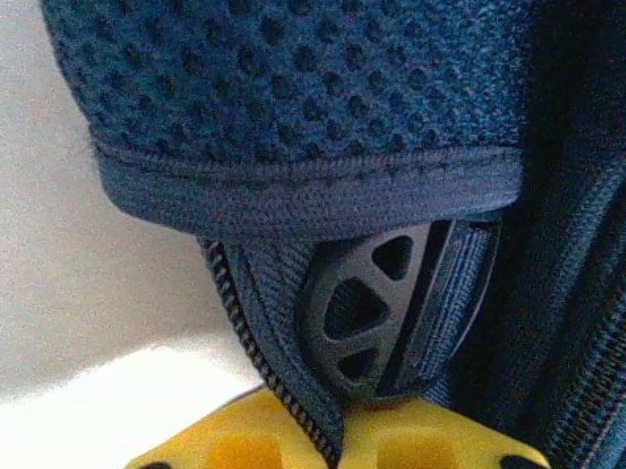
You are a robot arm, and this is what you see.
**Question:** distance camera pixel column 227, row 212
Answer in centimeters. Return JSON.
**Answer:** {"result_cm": 5.6}

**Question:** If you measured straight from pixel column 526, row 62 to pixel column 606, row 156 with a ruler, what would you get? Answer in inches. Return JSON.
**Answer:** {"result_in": 0.6}

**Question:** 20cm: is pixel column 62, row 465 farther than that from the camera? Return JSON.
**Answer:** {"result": false}

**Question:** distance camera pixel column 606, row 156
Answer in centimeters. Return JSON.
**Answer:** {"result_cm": 6.1}

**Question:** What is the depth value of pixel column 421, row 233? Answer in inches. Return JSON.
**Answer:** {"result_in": 2.4}

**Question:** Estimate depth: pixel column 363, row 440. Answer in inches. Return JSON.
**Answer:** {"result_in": 2.7}

